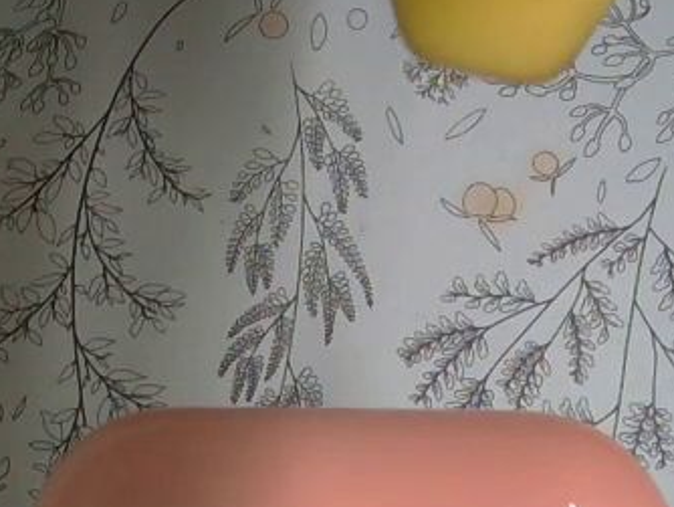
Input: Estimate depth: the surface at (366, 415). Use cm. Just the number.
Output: 6.9
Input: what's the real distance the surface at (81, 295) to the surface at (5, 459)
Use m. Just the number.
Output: 0.042
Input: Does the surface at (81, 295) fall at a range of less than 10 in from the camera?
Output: Yes.
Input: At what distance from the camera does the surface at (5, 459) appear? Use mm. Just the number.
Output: 176
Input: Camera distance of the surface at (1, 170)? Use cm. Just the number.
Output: 20.0
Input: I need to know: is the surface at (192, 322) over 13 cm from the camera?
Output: Yes.
